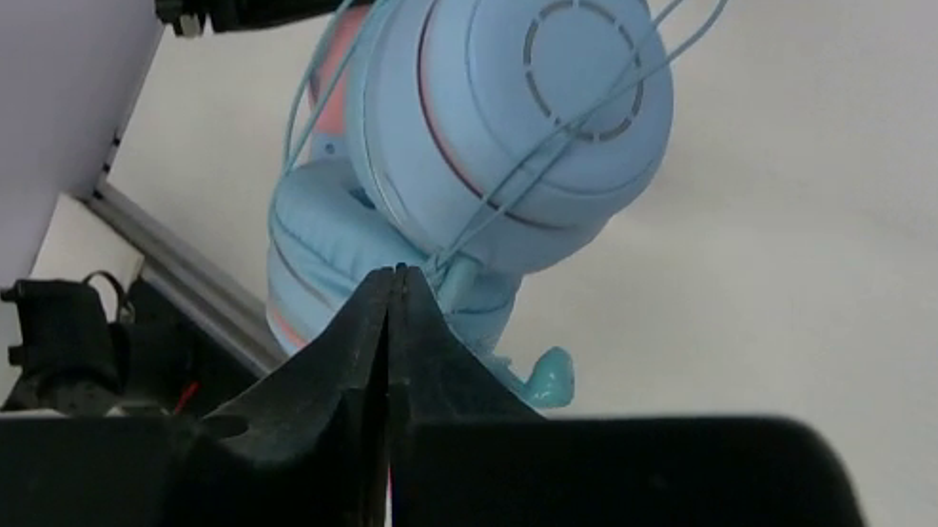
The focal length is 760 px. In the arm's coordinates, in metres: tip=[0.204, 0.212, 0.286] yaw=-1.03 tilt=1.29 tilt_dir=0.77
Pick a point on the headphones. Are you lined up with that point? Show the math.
Headphones: at (491, 103)
Spot straight below the gripper: (764, 373)
Gap right in the picture: about 0.019 m (as if seen from straight overhead; perspective puts the point's pixel left of the landing spot)
Gap up in the picture: about 0.036 m
Picture right, in the arm's axes = (cos(yaw), sin(yaw)) = (cos(-1.03), sin(-1.03)) = (0.515, -0.857)
Picture up, in the arm's axes = (-sin(yaw), cos(yaw)) = (0.857, 0.515)
Move = gap right * picture right + gap up * picture up = 0.019 * (0.515, -0.857) + 0.036 * (0.857, 0.515) = (0.041, 0.002) m
New position = tip + move = (0.204, 0.212) + (0.041, 0.002) = (0.245, 0.214) m
Distance to move = sqrt(0.041^2 + 0.002^2) = 0.041 m
Lined up (within 0.02 m)? 0.041 >= 0.02, so no
